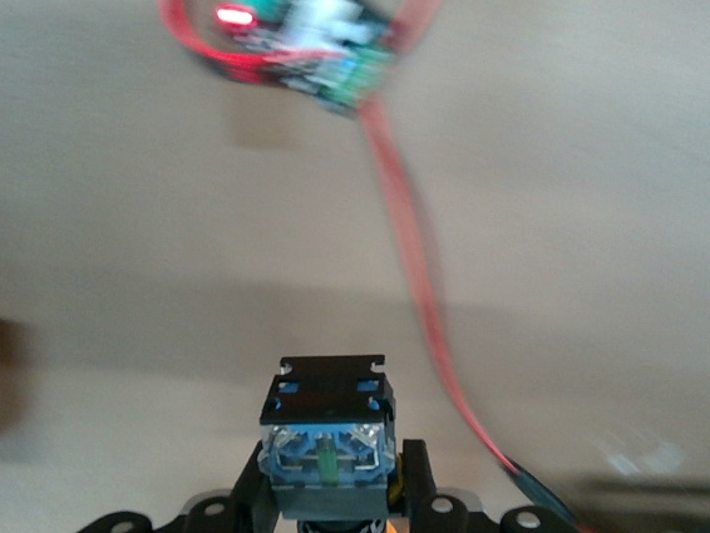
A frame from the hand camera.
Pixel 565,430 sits 0.234 metres from the camera.
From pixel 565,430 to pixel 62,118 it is 0.254 metres.
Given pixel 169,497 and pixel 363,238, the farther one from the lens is pixel 169,497.
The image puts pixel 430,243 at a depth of 0.195 metres.
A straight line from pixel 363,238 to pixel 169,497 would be 0.172 metres long.
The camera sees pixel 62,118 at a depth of 0.176 metres.
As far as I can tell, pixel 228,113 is 0.175 metres from the camera.
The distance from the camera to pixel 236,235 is 0.193 metres.
